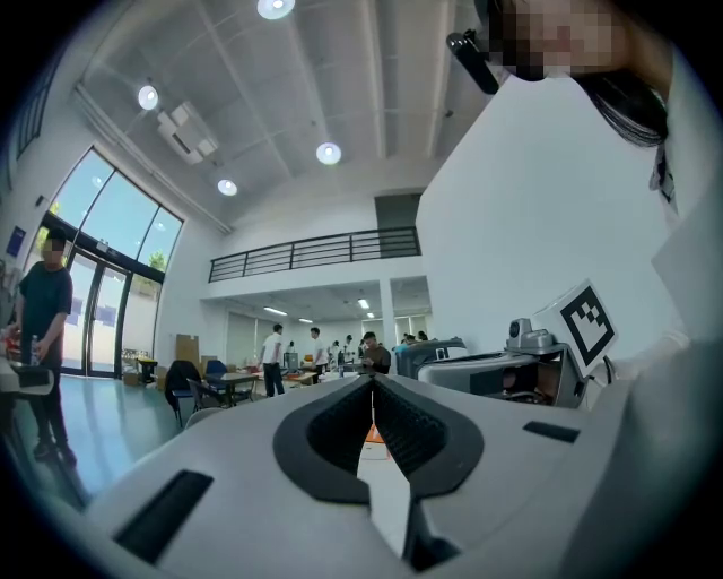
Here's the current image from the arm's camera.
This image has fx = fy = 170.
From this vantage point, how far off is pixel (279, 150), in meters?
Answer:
3.239 meters
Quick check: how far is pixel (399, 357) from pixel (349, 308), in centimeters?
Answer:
335.6 centimeters
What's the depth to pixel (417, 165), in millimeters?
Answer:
3941 millimeters
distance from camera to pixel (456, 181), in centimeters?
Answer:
173.4 centimeters
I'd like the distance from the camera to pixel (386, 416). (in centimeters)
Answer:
8.4 centimeters
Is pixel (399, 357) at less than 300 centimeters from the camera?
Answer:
Yes
